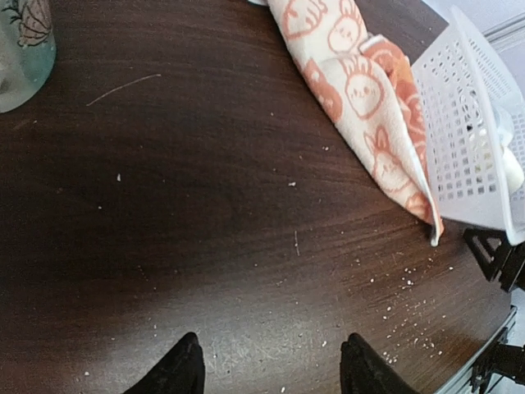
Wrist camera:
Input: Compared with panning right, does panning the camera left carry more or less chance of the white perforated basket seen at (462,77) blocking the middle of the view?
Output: less
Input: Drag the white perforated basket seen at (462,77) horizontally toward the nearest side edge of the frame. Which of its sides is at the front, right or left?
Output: right
